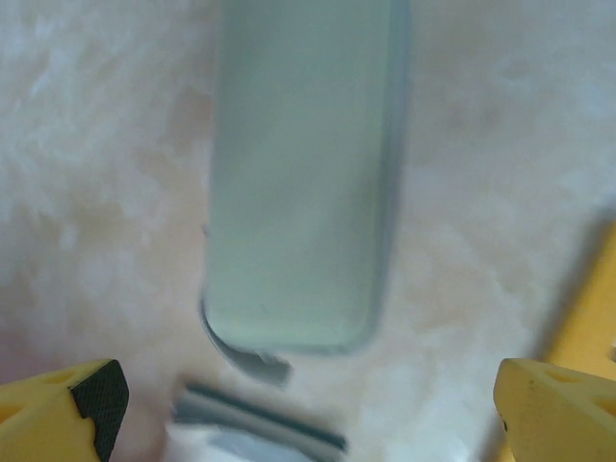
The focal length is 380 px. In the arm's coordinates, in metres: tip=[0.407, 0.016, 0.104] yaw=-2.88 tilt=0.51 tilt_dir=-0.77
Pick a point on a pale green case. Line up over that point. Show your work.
Pale green case: pixel (298, 193)
Spot straight below the gripper: (348, 325)
Error right in the picture ≈ -0.018 m
Error up in the picture ≈ 0.050 m
Picture right, in the arm's axes = (cos(yaw), sin(yaw)) = (cos(-2.88), sin(-2.88)) = (-0.966, -0.259)
Picture up, in the arm's axes = (-sin(yaw), cos(yaw)) = (0.259, -0.966)
Move = error right * picture right + error up * picture up = -0.018 * (-0.966, -0.259) + 0.050 * (0.259, -0.966) = (0.030, -0.044) m
Goal = tip + move = (0.407, 0.016) + (0.030, -0.044) = (0.437, -0.028) m
Distance to move = sqrt(0.030^2 + (-0.044)^2) = 0.053 m
Lined up to begin with (within 0.02 m)? 0.053 >= 0.02, so no
